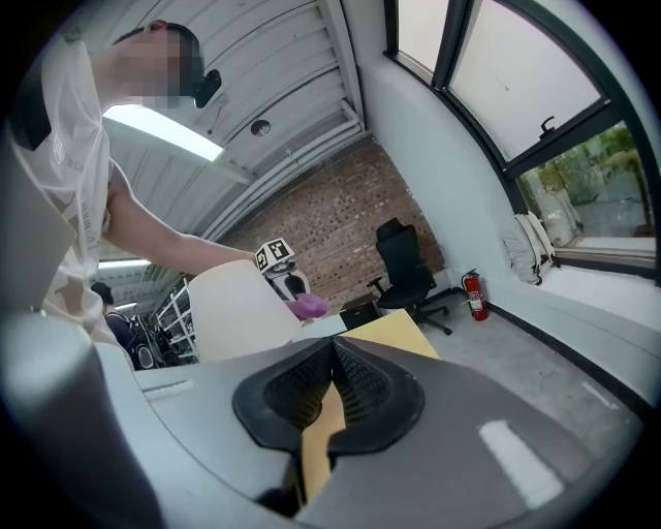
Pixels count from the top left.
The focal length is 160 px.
<question>What's the depth to the cloth at pixel (307, 306)? [m] A rough figure will do.</question>
<answer>0.3</answer>
<question>Say the depth of the shade at pixel (238, 310). [m] A rough figure will do.</question>
<answer>0.2</answer>
<question>Range to the point at (205, 216)? [m] A rough figure will do.</question>
<answer>2.4</answer>
<question>How much distance separates the camera from the point at (433, 353)? [m] A rough figure will do.</question>
<answer>0.3</answer>
<question>Camera-to-point at (216, 209) range? [m] A rough figure will do.</question>
<answer>2.4</answer>
